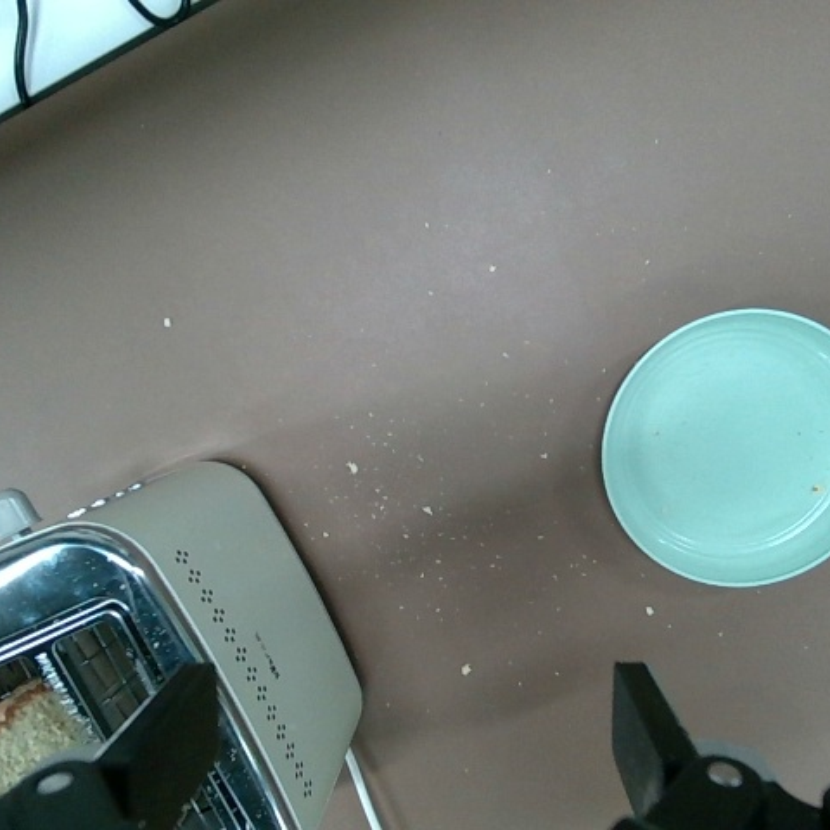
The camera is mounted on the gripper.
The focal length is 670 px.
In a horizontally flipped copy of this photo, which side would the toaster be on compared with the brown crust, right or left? left
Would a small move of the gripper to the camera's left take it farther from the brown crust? no
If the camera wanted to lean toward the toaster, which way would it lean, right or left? left
